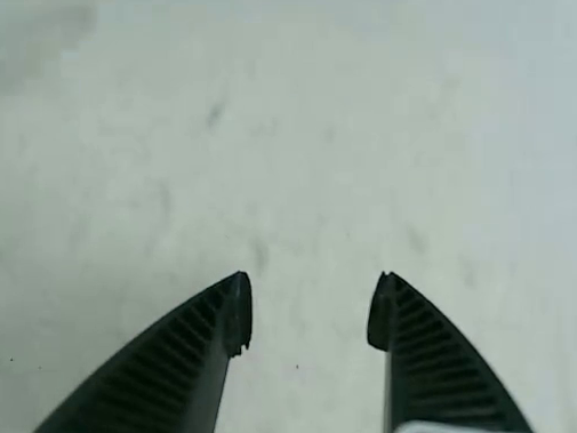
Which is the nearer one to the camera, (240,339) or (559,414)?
(240,339)

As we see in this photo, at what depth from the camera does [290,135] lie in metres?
0.258

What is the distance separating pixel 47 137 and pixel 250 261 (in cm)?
11.4

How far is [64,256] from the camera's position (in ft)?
0.726

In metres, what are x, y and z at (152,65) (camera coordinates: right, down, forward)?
(-0.071, -0.079, 0.271)

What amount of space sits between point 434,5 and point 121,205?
0.718ft

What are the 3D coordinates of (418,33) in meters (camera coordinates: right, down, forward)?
(0.075, -0.106, 0.300)

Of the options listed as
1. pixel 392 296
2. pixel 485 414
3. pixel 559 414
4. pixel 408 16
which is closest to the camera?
pixel 485 414

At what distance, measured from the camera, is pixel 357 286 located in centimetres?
23.2

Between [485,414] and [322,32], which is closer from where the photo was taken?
[485,414]

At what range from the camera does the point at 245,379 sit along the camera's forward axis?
20.8 cm

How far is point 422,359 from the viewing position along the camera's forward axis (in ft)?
0.331

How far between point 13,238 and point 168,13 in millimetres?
149

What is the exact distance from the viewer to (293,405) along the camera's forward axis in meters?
0.207

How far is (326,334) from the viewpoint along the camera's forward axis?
22.1 cm

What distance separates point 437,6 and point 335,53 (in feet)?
0.255

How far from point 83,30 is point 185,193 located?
0.116m

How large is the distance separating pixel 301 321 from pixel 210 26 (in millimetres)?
171

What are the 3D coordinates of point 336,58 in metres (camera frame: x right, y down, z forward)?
(0.026, -0.086, 0.284)

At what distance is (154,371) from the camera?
0.099m

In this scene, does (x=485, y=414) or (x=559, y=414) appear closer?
(x=485, y=414)

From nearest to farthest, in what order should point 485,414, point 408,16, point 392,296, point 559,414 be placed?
point 485,414, point 392,296, point 559,414, point 408,16

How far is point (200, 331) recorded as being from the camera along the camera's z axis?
115 mm
